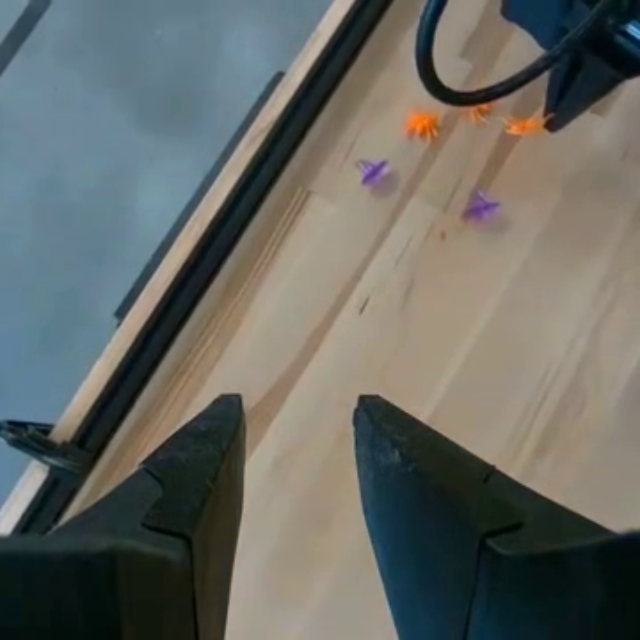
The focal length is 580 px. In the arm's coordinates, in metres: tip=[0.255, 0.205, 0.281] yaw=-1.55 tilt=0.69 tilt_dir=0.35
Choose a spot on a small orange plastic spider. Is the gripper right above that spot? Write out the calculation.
Small orange plastic spider: pixel (424, 125)
Going straight down, the gripper lands at: (383, 477)
Offset right in the picture ~ 0.046 m
Offset up in the picture ~ 0.252 m
Picture right, in the arm's axes = (cos(yaw), sin(yaw)) = (cos(-1.55), sin(-1.55)) = (0.021, -1.000)
Picture up, in the arm's axes = (-sin(yaw), cos(yaw)) = (1.000, 0.021)
Move = offset right * picture right + offset up * picture up = 0.046 * (0.021, -1.000) + 0.252 * (1.000, 0.021) = (0.253, -0.041) m
Goal = tip + move = (0.255, 0.205) + (0.253, -0.041) = (0.508, 0.164) m
Distance to move = sqrt(0.253**2 + (-0.041)**2) = 0.256 m
Lined up (within 0.02 m)? 0.256 >= 0.02, so no
